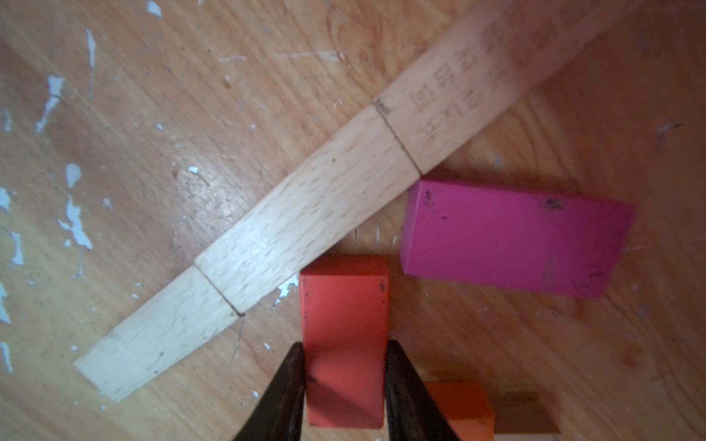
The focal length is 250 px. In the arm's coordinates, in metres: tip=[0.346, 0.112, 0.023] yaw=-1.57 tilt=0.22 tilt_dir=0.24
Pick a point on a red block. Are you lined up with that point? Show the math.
Red block: at (344, 298)
Going straight down, the gripper lands at: (347, 356)
Gap right in the image ≈ -0.001 m
Gap up in the image ≈ 0.027 m
Image right, in the arm's axes = (cos(yaw), sin(yaw)) = (cos(-1.57), sin(-1.57)) = (0.001, -1.000)
Image up, in the arm's axes = (-sin(yaw), cos(yaw)) = (1.000, 0.001)
Move = gap right × image right + gap up × image up = -0.001 × (0.001, -1.000) + 0.027 × (1.000, 0.001) = (0.027, 0.001) m
New position = tip + move = (0.346, 0.112) + (0.027, 0.001) = (0.373, 0.113) m
Length of the move = √(0.027² + 0.001²) = 0.027 m
Lined up (within 0.02 m)? 0.027 ≥ 0.02, so no
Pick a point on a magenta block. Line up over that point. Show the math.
Magenta block: at (516, 236)
Going straight down, the gripper lands at: (347, 356)
Gap right in the image ≈ 0.050 m
Gap up in the image ≈ 0.049 m
Image right, in the arm's axes = (cos(yaw), sin(yaw)) = (cos(-1.57), sin(-1.57)) = (0.001, -1.000)
Image up, in the arm's axes = (-sin(yaw), cos(yaw)) = (1.000, 0.001)
Move = gap right × image right + gap up × image up = 0.050 × (0.001, -1.000) + 0.049 × (1.000, 0.001) = (0.049, -0.050) m
New position = tip + move = (0.346, 0.112) + (0.049, -0.050) = (0.395, 0.062) m
Length of the move = √(0.049² + (-0.050)²) = 0.070 m
Lined up before moving (within 0.02 m)? 0.070 ≥ 0.02, so no
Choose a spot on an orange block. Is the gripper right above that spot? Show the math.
Orange block: at (458, 404)
Going straight down, the gripper lands at: (347, 356)
Gap right in the image ≈ 0.043 m
Gap up in the image ≈ -0.018 m
Image right, in the arm's axes = (cos(yaw), sin(yaw)) = (cos(-1.57), sin(-1.57)) = (0.001, -1.000)
Image up, in the arm's axes = (-sin(yaw), cos(yaw)) = (1.000, 0.001)
Move = gap right × image right + gap up × image up = 0.043 × (0.001, -1.000) + (-0.018) × (1.000, 0.001) = (-0.018, -0.043) m
New position = tip + move = (0.346, 0.112) + (-0.018, -0.043) = (0.328, 0.069) m
Length of the move = √((-0.018)² + (-0.043)²) = 0.047 m
Lined up (within 0.02 m)? 0.047 ≥ 0.02, so no
